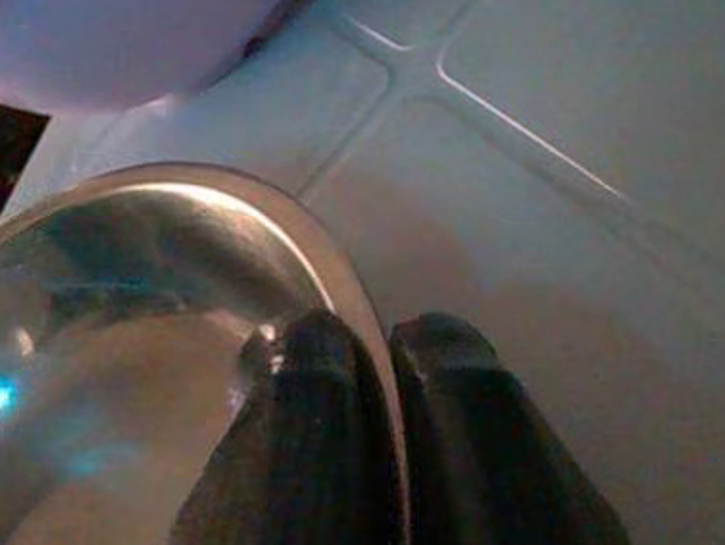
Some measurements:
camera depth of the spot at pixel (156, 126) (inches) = 9.6
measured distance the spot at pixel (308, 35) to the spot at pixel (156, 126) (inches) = 2.3
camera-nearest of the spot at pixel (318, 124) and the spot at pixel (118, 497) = spot at pixel (118, 497)
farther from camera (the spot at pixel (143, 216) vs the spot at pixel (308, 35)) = spot at pixel (308, 35)
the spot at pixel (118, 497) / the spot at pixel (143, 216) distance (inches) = 2.3
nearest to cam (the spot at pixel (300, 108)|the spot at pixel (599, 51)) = spot at pixel (599, 51)
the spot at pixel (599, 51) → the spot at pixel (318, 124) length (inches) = 2.8
